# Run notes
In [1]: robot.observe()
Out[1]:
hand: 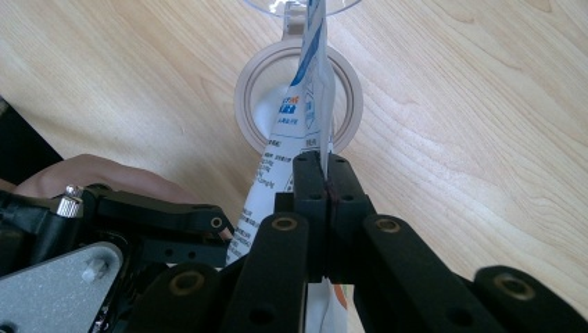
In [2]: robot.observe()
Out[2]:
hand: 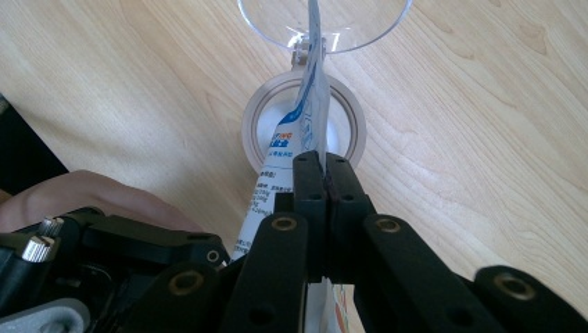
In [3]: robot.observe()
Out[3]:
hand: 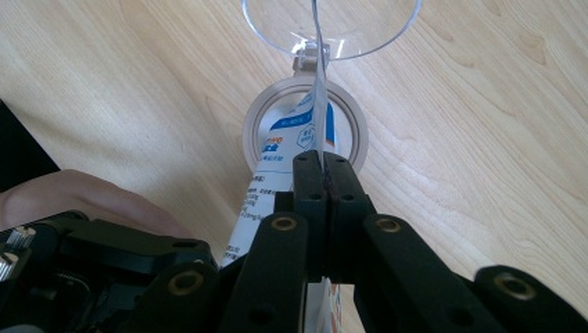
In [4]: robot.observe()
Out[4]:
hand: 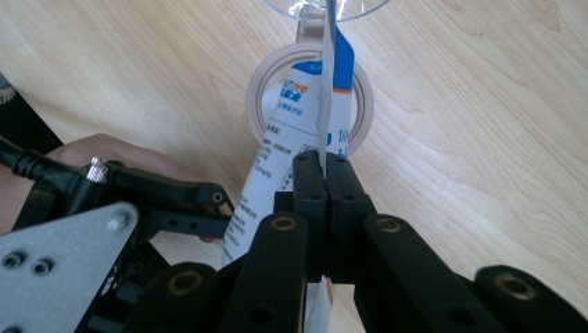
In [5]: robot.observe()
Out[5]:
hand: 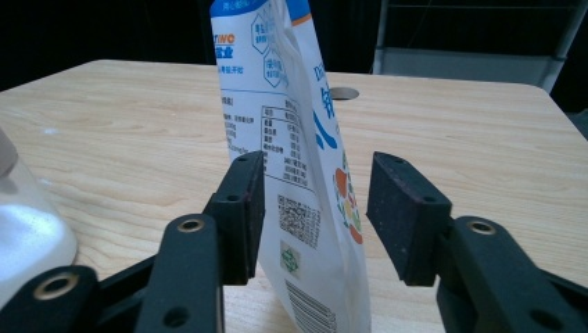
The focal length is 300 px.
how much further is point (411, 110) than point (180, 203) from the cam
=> Approximately 11.4 cm.
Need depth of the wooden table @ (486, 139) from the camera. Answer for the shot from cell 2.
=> Looks like 29.4 cm.
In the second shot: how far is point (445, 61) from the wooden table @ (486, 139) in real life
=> The distance is about 8.6 cm.
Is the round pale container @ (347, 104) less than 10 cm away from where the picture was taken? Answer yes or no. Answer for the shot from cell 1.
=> No
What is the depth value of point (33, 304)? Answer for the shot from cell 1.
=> Maybe 8.1 cm.
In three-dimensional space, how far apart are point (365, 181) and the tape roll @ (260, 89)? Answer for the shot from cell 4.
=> Straight line: 14.2 cm.
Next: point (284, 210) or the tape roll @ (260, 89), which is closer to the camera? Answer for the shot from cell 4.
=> Point (284, 210) is the nearer one.
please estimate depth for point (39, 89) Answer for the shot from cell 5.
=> Close to 49.8 cm.
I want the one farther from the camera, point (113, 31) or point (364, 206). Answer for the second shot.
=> Point (113, 31) sits farther back.
